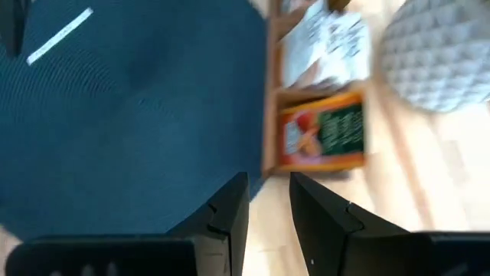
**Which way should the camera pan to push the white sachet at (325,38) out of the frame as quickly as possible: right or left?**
Left.

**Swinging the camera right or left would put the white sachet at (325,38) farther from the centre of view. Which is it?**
Left.

